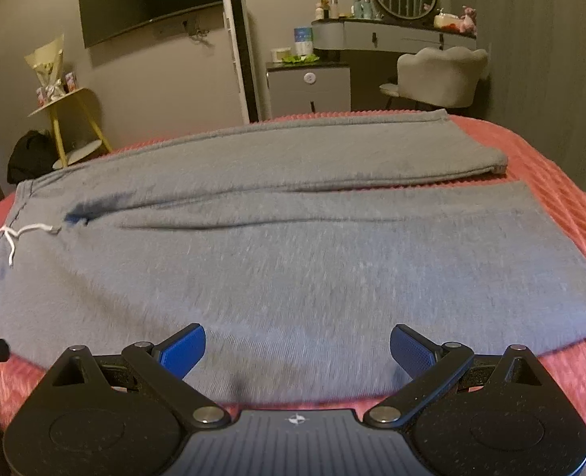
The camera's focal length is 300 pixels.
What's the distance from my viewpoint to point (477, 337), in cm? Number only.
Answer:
17.7
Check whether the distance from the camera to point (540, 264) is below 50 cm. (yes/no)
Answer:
Yes
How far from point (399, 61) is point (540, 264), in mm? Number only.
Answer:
1323
